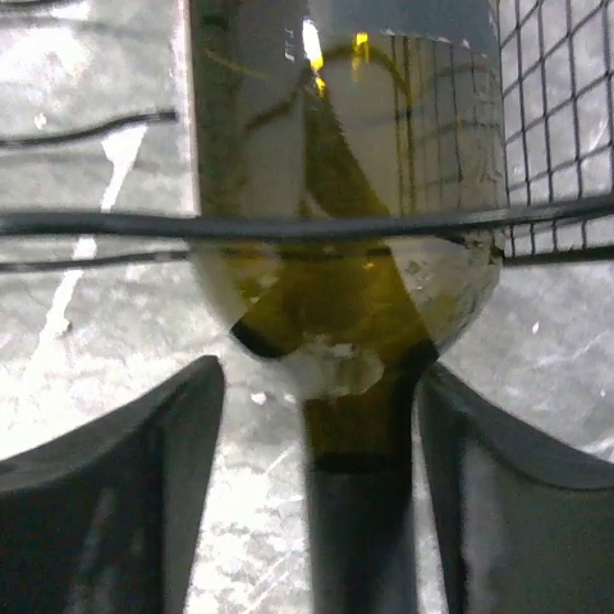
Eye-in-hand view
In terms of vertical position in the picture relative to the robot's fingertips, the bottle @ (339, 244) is further up.
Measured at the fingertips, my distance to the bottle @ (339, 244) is 2 inches.
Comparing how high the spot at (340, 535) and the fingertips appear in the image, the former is lower.
